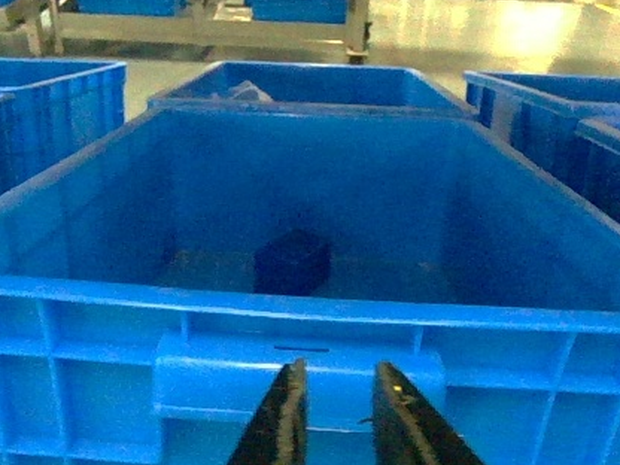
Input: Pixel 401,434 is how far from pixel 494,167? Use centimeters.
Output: around 43.0 cm
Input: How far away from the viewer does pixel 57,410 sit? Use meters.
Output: around 0.229 m
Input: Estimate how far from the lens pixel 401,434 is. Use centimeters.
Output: around 8.2 cm
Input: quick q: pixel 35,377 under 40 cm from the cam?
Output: yep
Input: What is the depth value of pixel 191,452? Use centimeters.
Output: around 24.0 cm
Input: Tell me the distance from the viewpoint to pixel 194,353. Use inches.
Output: around 8.2 in
